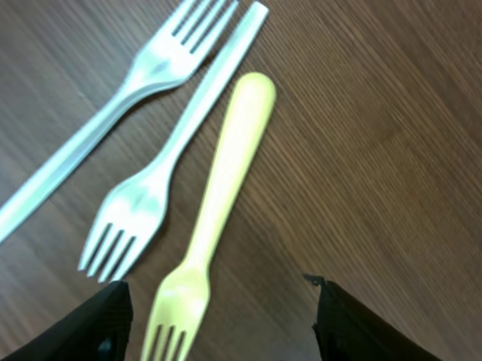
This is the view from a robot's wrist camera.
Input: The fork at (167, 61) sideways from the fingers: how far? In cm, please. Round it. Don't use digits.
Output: Left: three centimetres.
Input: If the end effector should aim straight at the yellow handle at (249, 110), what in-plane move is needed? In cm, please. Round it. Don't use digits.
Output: Right: one centimetre; up: three centimetres.
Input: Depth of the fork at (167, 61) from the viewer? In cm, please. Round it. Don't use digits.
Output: Seventeen centimetres.
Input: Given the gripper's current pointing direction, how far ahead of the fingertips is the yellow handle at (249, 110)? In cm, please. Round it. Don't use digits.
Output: Ten centimetres.
